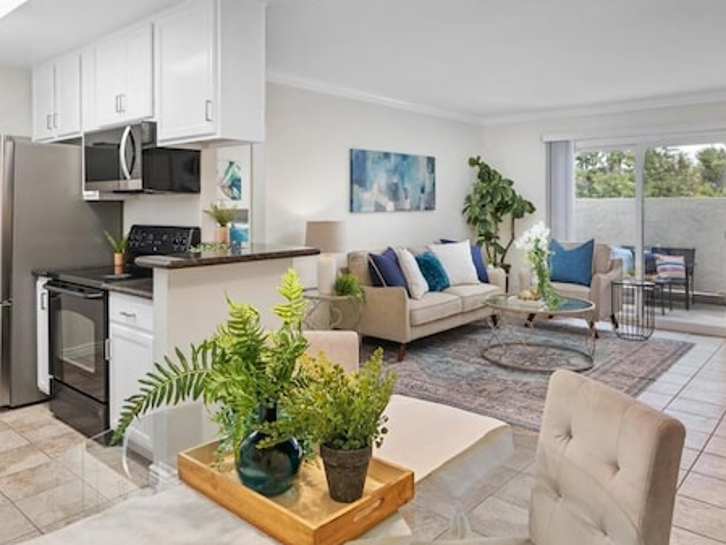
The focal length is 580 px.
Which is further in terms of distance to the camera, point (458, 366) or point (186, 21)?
point (458, 366)

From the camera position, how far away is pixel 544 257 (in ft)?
16.4

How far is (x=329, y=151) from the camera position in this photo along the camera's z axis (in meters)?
5.48

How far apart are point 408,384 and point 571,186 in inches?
155

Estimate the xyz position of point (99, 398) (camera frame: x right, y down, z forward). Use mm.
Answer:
(-1461, 698, 3139)

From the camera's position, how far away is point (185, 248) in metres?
3.56

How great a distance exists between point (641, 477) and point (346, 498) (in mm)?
595

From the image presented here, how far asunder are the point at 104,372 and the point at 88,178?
1.39 metres

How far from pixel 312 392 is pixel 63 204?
134 inches

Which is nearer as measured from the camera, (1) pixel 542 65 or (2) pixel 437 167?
(1) pixel 542 65

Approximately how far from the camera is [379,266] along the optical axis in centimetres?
529

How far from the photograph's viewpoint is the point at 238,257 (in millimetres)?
2869

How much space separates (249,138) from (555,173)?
510cm

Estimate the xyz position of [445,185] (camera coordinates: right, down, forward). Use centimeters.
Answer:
(99, -106, 715)

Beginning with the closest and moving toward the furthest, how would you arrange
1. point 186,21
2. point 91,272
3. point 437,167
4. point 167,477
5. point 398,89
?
point 167,477 < point 186,21 < point 91,272 < point 398,89 < point 437,167

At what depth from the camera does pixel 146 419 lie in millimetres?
1785

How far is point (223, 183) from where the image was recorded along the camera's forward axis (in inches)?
173

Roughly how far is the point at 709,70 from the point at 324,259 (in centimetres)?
360

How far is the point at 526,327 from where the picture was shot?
21.0ft

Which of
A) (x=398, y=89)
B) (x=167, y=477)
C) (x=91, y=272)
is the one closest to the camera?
(x=167, y=477)

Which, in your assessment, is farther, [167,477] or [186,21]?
[186,21]

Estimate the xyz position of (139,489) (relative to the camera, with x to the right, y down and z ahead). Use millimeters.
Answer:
(-498, 483, 1273)

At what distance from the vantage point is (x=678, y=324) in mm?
6515
